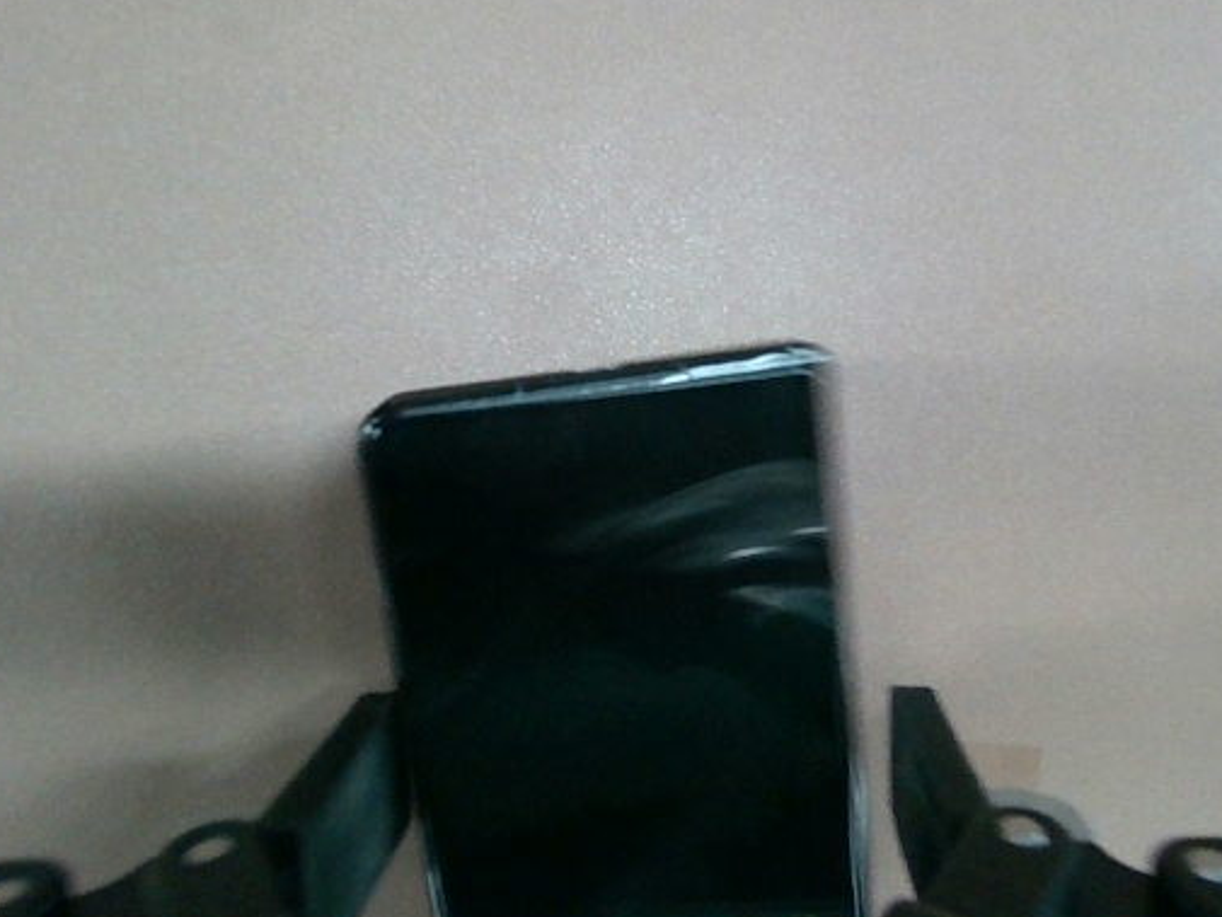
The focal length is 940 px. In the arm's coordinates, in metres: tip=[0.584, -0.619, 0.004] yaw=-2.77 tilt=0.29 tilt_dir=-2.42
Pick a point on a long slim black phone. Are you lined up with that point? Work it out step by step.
Long slim black phone: at (620, 647)
Where the gripper would land: (652, 718)
Offset right in the picture ≈ -0.009 m
Offset up in the picture ≈ 0.019 m
Picture right, in the arm's axes = (cos(yaw), sin(yaw)) = (cos(-2.77), sin(-2.77)) = (-0.932, -0.363)
Picture up, in the arm's axes = (-sin(yaw), cos(yaw)) = (0.363, -0.932)
Move = offset right × picture right + offset up × picture up = -0.009 × (-0.932, -0.363) + 0.019 × (0.363, -0.932) = (0.015, -0.014) m
Goal = tip + move = (0.584, -0.619) + (0.015, -0.014) = (0.599, -0.633) m
Distance to move = √(0.015² + (-0.014)²) = 0.021 m
Lined up (within 0.02 m)? 0.021 ≥ 0.02, so no
